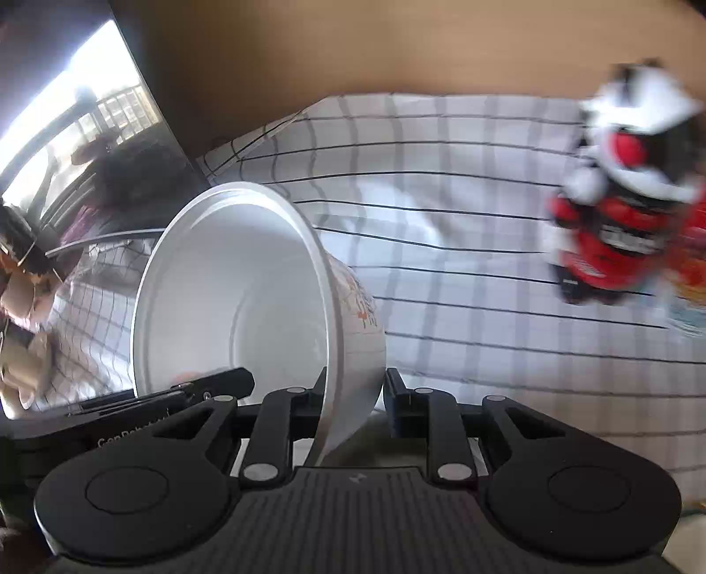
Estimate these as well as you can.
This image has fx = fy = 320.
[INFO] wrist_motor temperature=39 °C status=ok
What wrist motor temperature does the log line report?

39 °C

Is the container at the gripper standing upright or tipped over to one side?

It is tipped to one side.

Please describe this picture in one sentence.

A black gripper is at a white bowl-like container above a white cloth with dark grid lines, with a blurry red, black and white figure to the right and a dark reflective panel at the upper left.

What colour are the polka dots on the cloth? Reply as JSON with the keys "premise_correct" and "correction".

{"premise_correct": false, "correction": "The cloth has no polka dots; it has a pattern of dark crossing lines."}

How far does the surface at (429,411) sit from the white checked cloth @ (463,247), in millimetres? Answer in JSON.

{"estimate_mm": 283}

